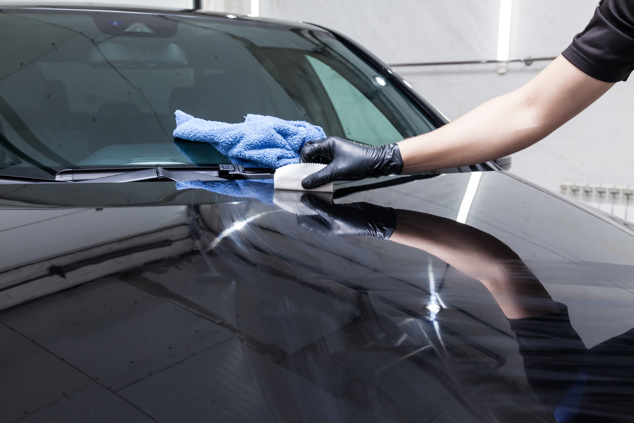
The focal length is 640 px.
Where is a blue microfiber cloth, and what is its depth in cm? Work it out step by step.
Position in the image: (251, 138)
Edges: (173, 130), (324, 137)
Span in the image = sqrt((324 - 173)^2 + (137 - 130)^2) = 151 px
Real span: about 26.4 cm
Depth = focal length * real span / span in the image = 640 * 26.4 / 151 = 111.9 cm
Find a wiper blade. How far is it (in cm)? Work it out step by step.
Position in the image: (163, 174)
Edges: (55, 175), (274, 172)
Span in the image = sqrt((274 - 55)^2 + (175 - 172)^2) = 219 px
Real span: about 36.2 cm
Depth = focal length * real span / span in the image = 640 * 36.2 / 219 = 105.8 cm
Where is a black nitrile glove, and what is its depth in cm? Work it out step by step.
Position in the image: (348, 160)
Edges: (299, 160), (402, 159)
Span in the image = sqrt((402 - 299)^2 + (160 - 159)^2) = 103 px
Real span: about 18.7 cm
Depth = focal length * real span / span in the image = 640 * 18.7 / 103 = 116.2 cm
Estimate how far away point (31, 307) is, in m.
0.666
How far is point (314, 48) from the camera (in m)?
1.447
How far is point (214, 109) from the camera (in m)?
1.219
